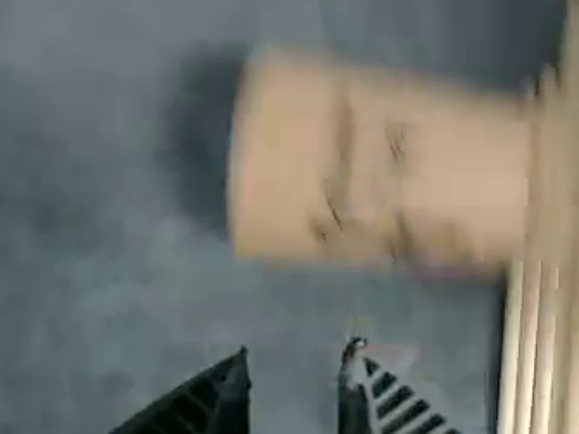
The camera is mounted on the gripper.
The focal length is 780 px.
What depth would a depth sensor at the camera report for the spot at column 95, row 408, in cm? No need to be exact.
30 cm.
What's the camera depth reading for the spot at column 26, row 305, in cm? No need to be exact.
32 cm.
Find the depth of the spot at column 306, row 377. Use cm. No need to be exact.
28 cm.
Which lies at a shorter distance from the camera: the spot at column 154, row 7 or the spot at column 543, row 272?
The spot at column 543, row 272.
